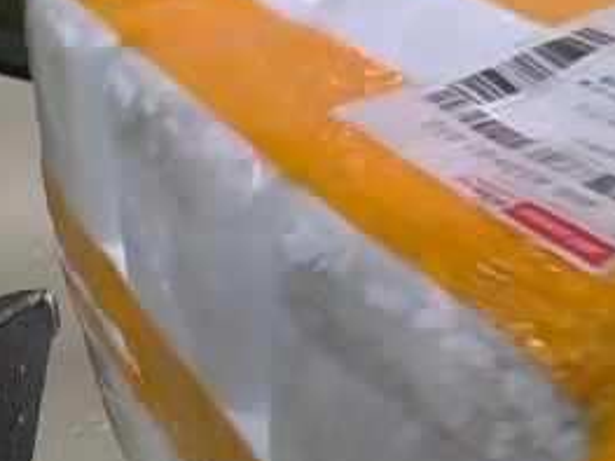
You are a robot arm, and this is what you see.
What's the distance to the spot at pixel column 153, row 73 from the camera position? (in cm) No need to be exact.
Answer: 20 cm.
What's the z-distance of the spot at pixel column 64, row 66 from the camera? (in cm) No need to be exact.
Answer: 23 cm.
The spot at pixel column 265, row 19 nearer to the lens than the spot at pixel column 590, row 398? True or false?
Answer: False.
